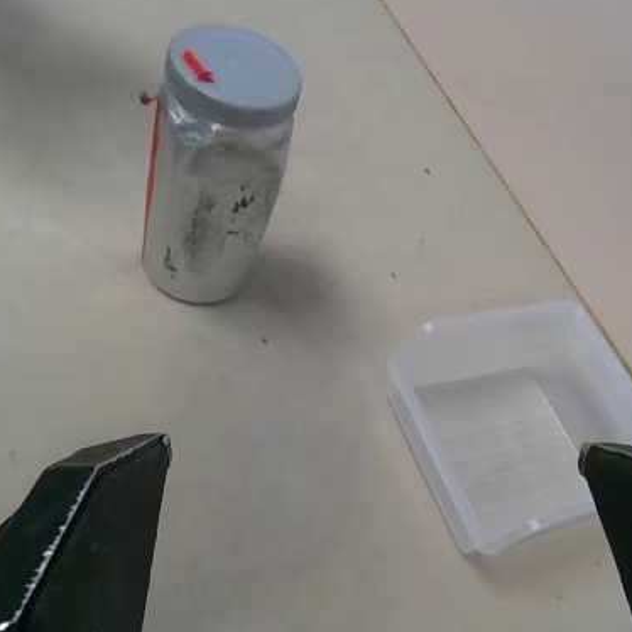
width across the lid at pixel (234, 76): 2 inches.
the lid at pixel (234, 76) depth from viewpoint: 10 inches.
